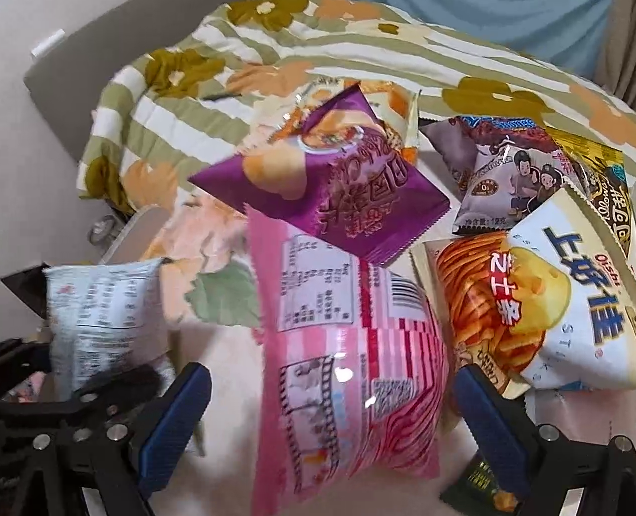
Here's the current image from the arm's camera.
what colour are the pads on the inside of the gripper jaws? Dark blue
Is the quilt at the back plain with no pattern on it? No, the quilt is patterned with stripes and large flowers.
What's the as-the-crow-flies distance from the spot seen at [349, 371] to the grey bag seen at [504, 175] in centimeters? 12.3cm.
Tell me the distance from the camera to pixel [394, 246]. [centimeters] 15.7cm.
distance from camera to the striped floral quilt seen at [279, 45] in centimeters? 77.1cm.
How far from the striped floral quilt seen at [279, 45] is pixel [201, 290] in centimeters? 90.3cm.
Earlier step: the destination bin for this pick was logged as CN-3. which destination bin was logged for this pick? The destination bin was logged as CN-3.
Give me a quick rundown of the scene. Several snack bags are spread out on a bed, with a patterned quilt bunched up behind them. Two black gripper jaws reach in from the bottom of the view, and a grey headboard or bed edge shows at the upper left.
